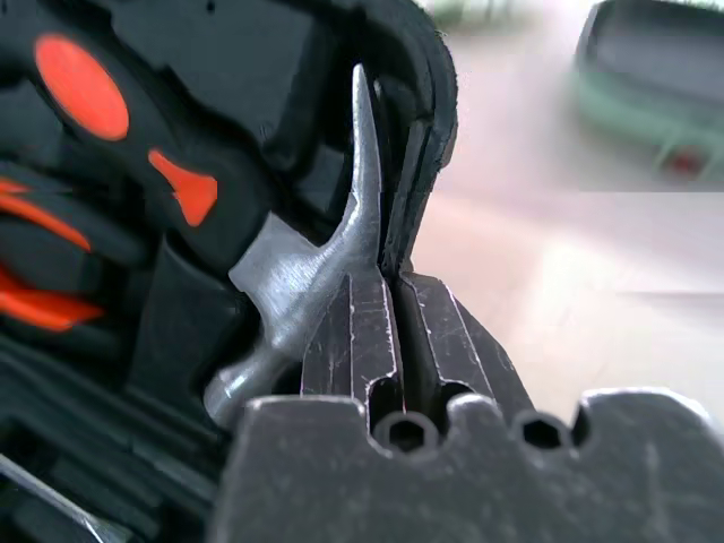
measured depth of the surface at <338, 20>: 77mm
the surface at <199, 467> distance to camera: 95mm
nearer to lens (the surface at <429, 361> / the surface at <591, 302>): the surface at <429, 361>
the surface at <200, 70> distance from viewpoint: 83mm
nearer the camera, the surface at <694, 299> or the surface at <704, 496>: the surface at <704, 496>
